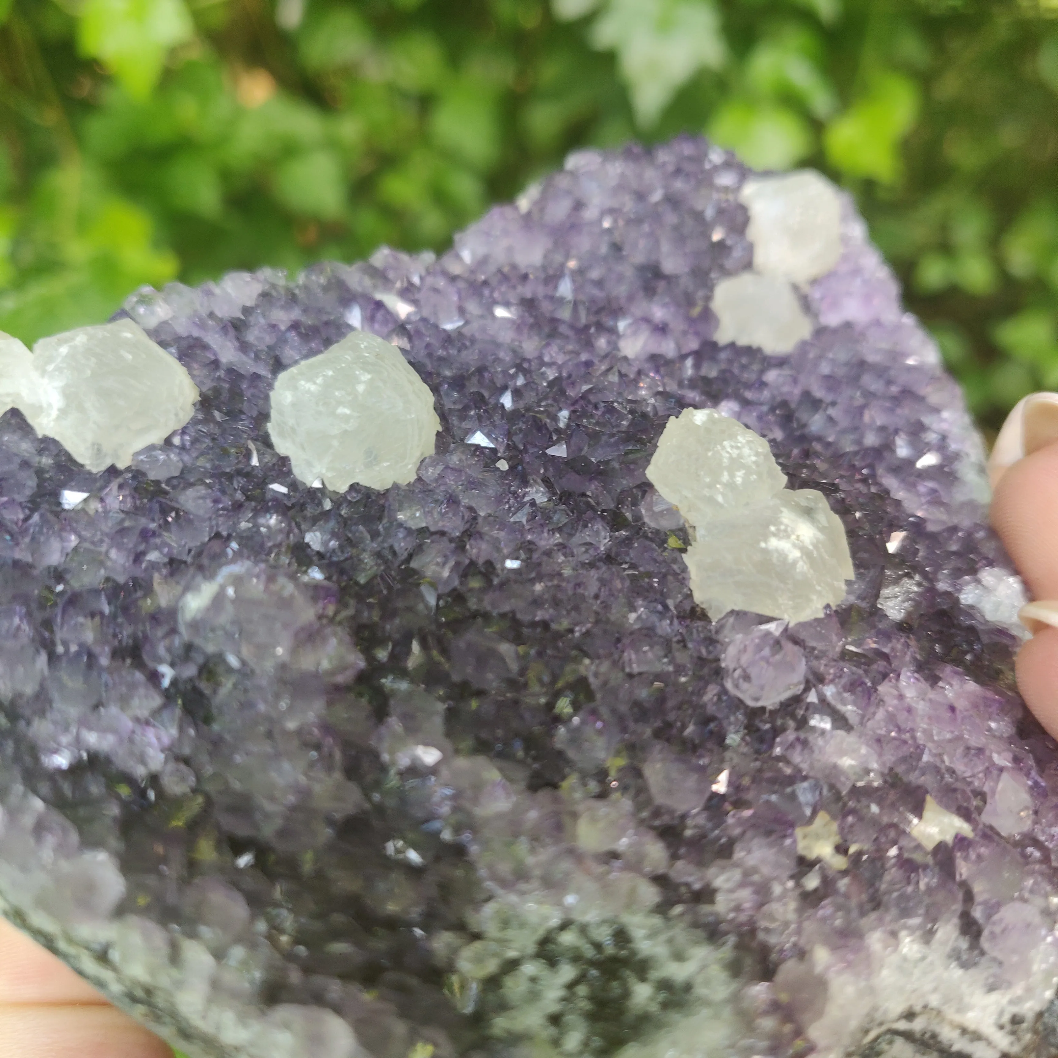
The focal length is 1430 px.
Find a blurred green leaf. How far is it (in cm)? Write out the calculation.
Position in the image: (874, 129)
Endpoints: (846, 174), (907, 76)
Size in the image = sqrt((907 - 846)^2 + (174 - 76)^2) = 115 px
Real size: about 4.0 cm
Depth = focal length * real size / size in the image = 1430 * 4.0 / 115 = 49.7 cm
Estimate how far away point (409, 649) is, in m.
0.229
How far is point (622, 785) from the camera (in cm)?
23.0
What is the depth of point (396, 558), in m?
0.231
